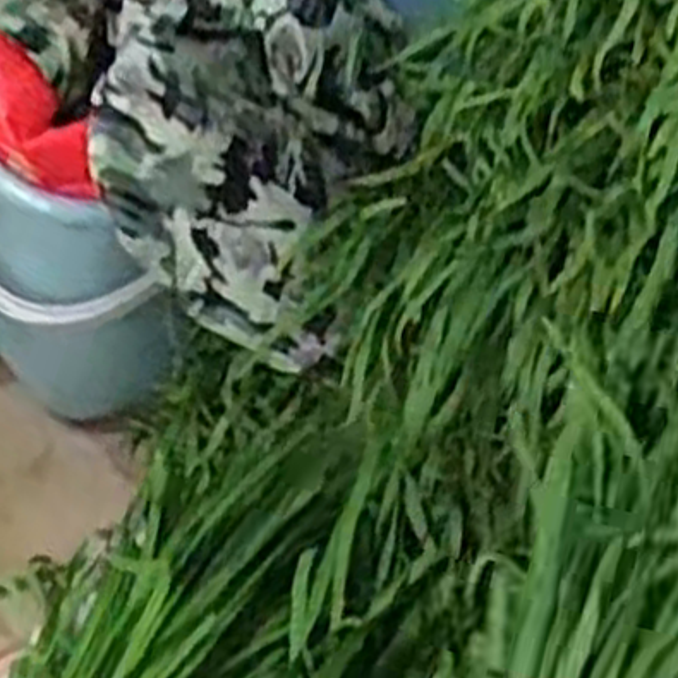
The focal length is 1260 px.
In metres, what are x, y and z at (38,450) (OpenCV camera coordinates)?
(-0.246, 0.092, 1.023)

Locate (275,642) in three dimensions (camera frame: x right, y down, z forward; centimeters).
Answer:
(-4.1, 19.3, 81.4)

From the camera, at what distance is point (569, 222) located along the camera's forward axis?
82.2cm

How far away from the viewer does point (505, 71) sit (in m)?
0.871

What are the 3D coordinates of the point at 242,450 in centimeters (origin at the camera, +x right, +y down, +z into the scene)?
(-7.4, 8.5, 97.0)

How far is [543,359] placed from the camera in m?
0.799

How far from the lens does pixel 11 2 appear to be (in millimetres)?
858

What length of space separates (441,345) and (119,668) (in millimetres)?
292

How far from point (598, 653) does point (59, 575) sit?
1.358 ft

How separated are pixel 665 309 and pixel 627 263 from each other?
38 mm

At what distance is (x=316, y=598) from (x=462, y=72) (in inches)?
14.75

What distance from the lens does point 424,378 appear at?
837 mm

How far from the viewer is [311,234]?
86.3 centimetres

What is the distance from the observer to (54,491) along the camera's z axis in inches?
39.42

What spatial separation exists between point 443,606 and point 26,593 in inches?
11.72

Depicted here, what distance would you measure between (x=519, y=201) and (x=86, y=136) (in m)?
0.286

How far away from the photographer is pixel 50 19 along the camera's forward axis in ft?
2.837

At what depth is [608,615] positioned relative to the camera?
0.663 meters
